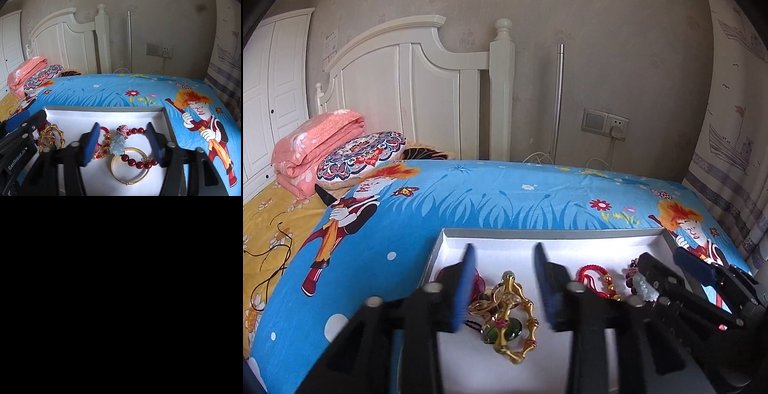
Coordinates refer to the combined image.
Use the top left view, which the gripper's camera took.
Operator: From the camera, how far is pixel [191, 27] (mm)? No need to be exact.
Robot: 404 mm
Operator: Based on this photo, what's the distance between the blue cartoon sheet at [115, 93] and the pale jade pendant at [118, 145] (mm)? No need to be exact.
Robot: 179 mm
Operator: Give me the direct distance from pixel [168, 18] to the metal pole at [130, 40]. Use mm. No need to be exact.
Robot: 304 mm
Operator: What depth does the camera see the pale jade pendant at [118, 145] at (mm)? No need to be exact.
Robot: 139 mm
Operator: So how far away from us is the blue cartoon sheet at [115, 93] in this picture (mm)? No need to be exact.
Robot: 296 mm
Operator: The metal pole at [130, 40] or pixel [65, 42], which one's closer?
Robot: the metal pole at [130, 40]
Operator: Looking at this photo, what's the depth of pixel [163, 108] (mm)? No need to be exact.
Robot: 189 mm
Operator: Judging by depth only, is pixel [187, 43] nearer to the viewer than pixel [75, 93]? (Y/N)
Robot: N
